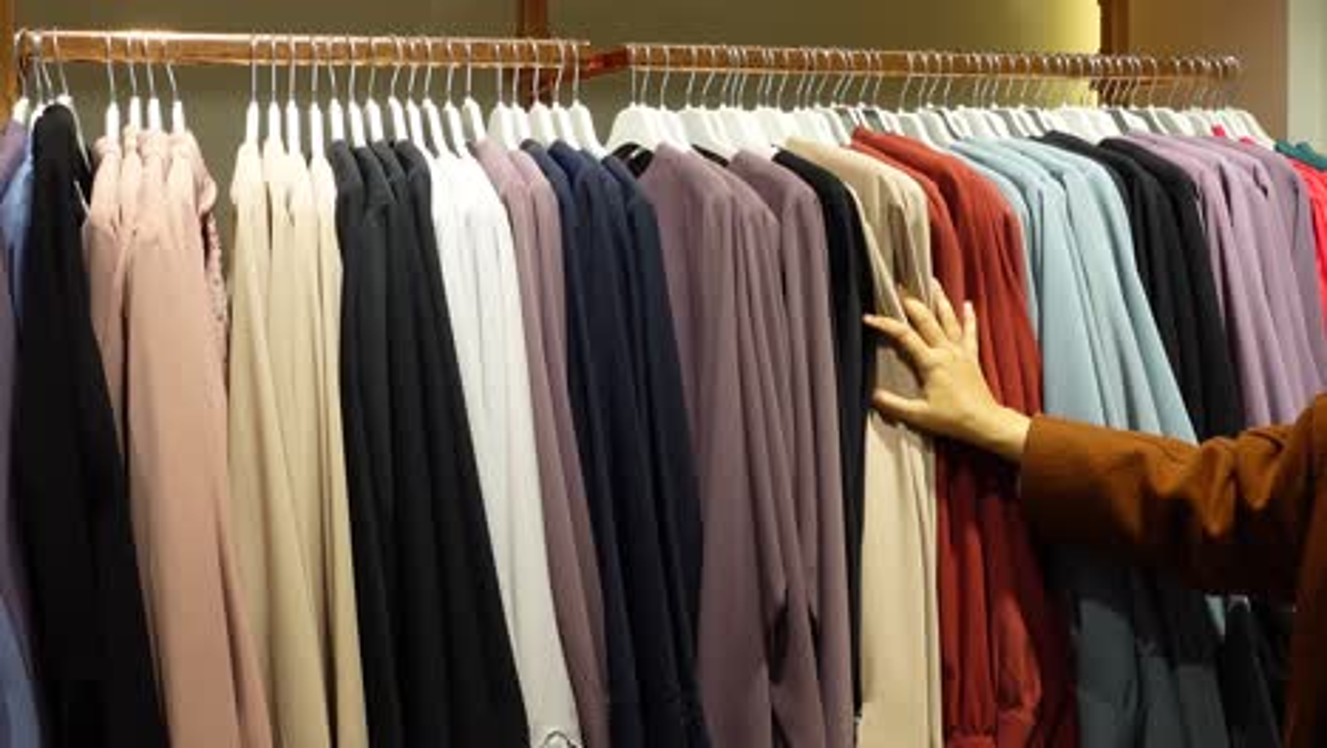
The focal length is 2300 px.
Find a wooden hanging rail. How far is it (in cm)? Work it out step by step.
Pixel: (914, 66)
Endpoints: (585, 72), (1237, 66)
Apparent span = √((1237 − 585)² + (72 − 66)²) = 652 px
Physical span ≈ 85.0 cm
Distance from the camera = focal length × physical span / apparent span = 2300 × 85.0 / 652 = 299.8 cm
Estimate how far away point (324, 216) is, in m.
2.364
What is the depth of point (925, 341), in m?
2.564
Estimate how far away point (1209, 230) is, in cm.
275.6
